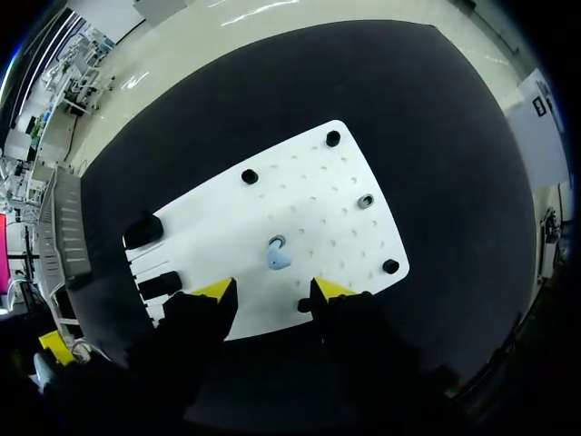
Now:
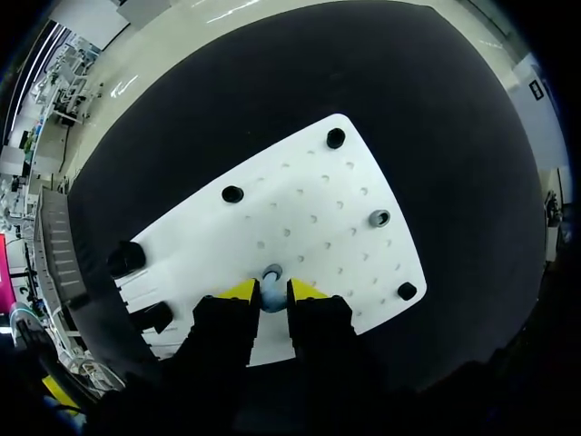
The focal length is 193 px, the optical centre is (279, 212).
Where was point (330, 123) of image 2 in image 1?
[330, 126]
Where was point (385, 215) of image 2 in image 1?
[370, 198]
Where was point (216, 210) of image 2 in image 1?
[235, 189]
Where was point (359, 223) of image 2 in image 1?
[349, 205]
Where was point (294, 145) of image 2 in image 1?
[301, 142]
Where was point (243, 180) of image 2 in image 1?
[259, 166]
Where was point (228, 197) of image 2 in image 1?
[245, 179]
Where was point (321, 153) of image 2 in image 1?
[322, 149]
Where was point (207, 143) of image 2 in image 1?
[229, 136]
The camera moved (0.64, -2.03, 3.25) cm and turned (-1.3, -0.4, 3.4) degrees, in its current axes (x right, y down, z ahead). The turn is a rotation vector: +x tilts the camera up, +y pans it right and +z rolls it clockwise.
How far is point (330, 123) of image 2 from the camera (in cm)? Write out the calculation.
In image 1: (330, 126)
Lens distortion: too large to triangulate
Estimated depth ~ 12.6 cm
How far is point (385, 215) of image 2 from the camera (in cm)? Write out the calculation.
In image 1: (370, 198)
Lens distortion: too large to triangulate
Estimated depth ~ 11.1 cm
